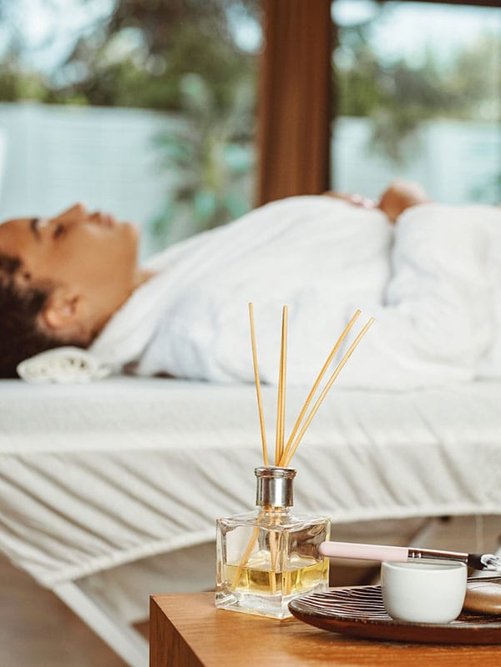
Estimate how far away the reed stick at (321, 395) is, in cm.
104.7
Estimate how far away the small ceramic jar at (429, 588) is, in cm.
90.6
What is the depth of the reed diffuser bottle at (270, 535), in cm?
100.6
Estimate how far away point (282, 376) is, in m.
1.043
